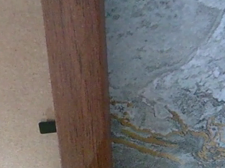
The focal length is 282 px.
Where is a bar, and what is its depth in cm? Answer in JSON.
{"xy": [72, 39], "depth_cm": 7.8}
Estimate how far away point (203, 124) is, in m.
0.093
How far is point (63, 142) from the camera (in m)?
0.087
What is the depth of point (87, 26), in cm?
7.7
